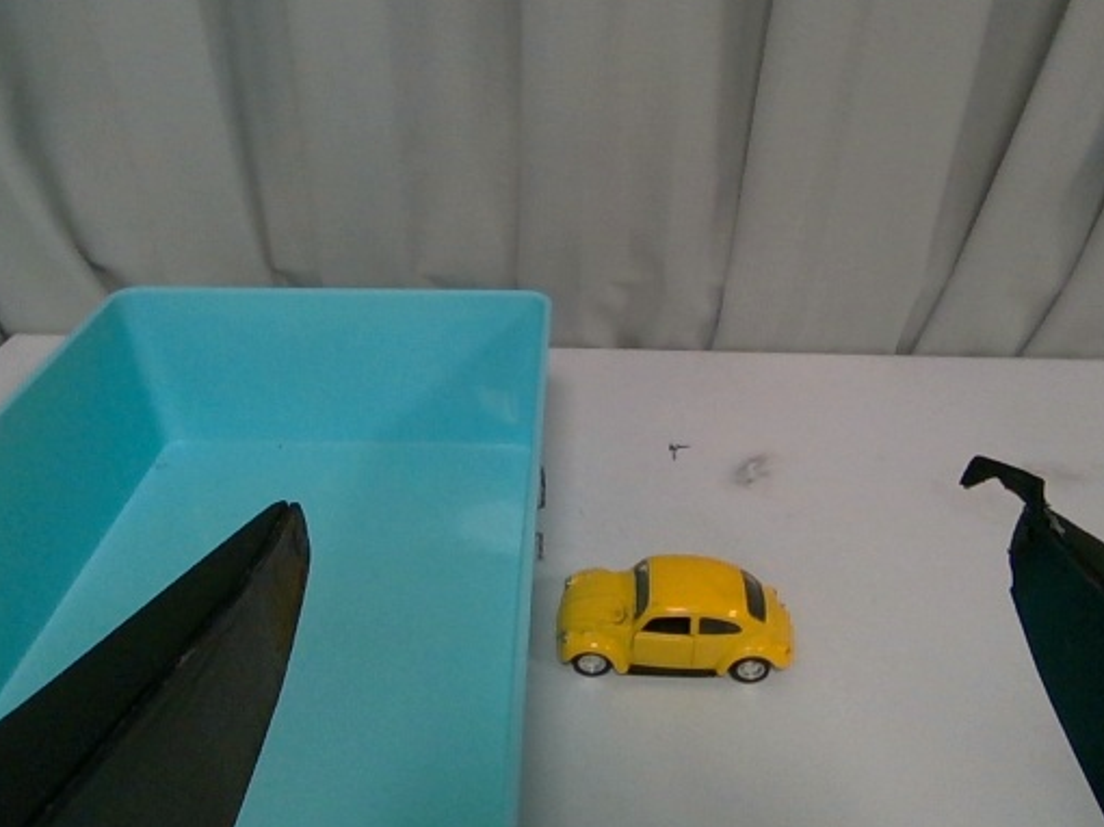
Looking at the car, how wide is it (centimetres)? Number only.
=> 5.0
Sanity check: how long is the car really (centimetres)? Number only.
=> 10.2
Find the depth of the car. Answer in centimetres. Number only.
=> 36.3
